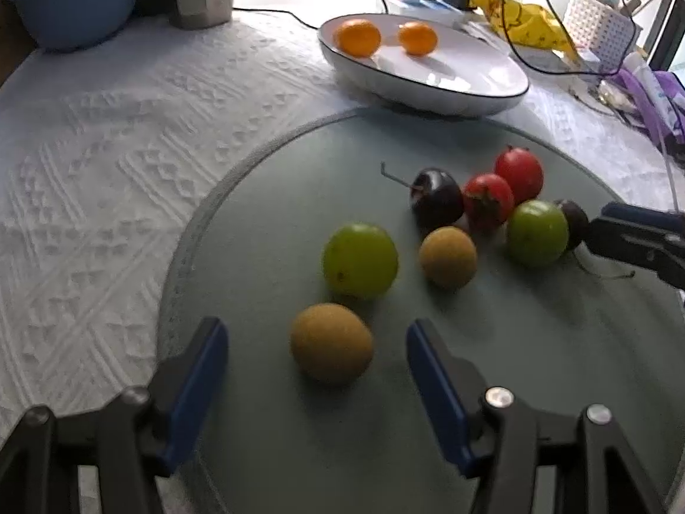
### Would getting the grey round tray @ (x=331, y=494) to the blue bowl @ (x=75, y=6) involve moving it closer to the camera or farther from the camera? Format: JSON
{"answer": "farther"}

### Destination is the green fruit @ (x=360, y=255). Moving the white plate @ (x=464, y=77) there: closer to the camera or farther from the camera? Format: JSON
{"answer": "closer"}

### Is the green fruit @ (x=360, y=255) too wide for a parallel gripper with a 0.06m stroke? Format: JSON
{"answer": false}

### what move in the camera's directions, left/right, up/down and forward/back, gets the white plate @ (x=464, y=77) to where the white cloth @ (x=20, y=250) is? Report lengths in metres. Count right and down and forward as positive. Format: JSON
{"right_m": -0.281, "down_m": 0.146, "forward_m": -0.136}

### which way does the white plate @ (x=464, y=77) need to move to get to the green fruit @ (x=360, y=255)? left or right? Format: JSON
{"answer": "left"}

